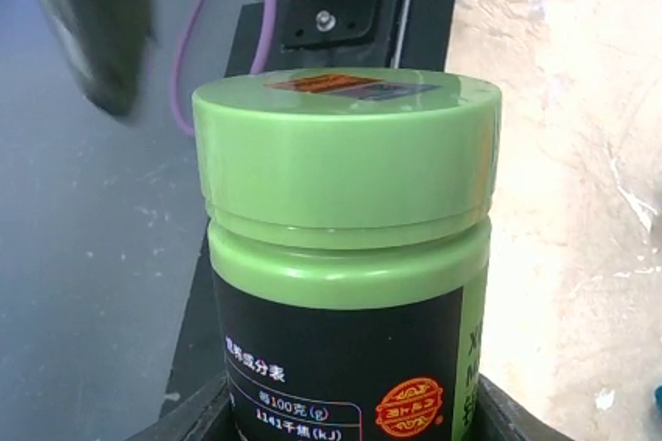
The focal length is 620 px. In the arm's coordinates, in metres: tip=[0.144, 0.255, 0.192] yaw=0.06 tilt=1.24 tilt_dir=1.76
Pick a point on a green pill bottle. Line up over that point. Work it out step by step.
Green pill bottle: pixel (348, 178)
Going straight down, the gripper lands at: (357, 385)
Offset right in the image ≈ 0.028 m
Offset up in the image ≈ 0.010 m
Image right, in the arm's axes = (cos(yaw), sin(yaw)) = (cos(0.06), sin(0.06)) = (0.998, 0.060)
Image up, in the arm's axes = (-sin(yaw), cos(yaw)) = (-0.060, 0.998)
Move = offset right × image right + offset up × image up = 0.028 × (0.998, 0.060) + 0.010 × (-0.060, 0.998) = (0.027, 0.012) m
Goal = tip + move = (0.144, 0.255) + (0.027, 0.012) = (0.171, 0.267) m
Length of the move = √(0.027² + 0.012²) = 0.030 m
Already lined up (within 0.02 m)? 0.030 ≥ 0.02, so no
